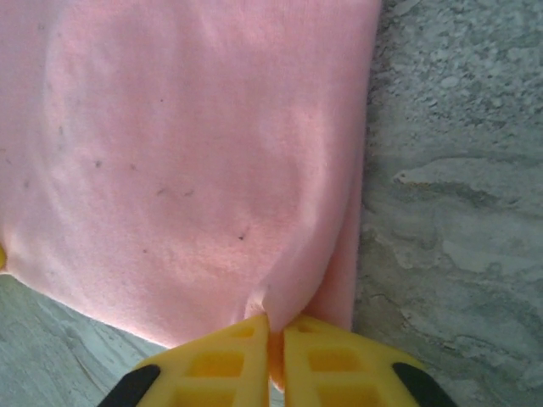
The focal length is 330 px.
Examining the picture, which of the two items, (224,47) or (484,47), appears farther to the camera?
(224,47)

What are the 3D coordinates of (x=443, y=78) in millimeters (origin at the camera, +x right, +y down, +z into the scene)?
(39, -28, 74)

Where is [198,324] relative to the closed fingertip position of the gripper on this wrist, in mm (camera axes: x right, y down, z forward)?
(-26, 6, 20)

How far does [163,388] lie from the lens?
57mm

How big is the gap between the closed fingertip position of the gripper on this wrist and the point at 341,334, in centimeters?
2.3

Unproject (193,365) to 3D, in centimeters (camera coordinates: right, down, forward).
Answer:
(-1.7, 3.4, 6.9)

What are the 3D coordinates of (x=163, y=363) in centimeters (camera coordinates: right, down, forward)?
(-2.2, 3.2, 6.5)

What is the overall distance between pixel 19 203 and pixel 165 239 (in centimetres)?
9.6

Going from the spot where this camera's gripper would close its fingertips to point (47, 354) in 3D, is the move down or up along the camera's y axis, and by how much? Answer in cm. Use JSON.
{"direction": "down", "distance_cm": 4.8}

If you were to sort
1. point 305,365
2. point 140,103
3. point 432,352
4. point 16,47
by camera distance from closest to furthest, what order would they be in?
1. point 305,365
2. point 432,352
3. point 140,103
4. point 16,47

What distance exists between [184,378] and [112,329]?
10.8cm

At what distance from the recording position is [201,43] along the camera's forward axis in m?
0.098

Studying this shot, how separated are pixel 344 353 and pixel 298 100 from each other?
6.2 cm

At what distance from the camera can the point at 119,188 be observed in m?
0.122

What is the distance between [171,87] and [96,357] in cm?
13.5

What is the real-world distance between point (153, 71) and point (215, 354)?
8.9 centimetres

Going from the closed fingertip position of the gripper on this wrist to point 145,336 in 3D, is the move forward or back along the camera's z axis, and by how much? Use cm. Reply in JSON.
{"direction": "forward", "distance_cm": 3.2}

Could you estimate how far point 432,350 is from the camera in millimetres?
84

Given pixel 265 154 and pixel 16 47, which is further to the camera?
pixel 16 47

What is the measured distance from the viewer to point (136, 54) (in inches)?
4.36

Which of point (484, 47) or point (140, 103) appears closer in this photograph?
point (484, 47)

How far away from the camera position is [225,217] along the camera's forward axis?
4.05 inches

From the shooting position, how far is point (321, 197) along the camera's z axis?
3.38 inches

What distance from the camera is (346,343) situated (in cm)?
7.2

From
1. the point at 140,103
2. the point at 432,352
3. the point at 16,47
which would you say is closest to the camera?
the point at 432,352

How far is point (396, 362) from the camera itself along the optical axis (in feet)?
0.209

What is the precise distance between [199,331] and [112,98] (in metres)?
0.088
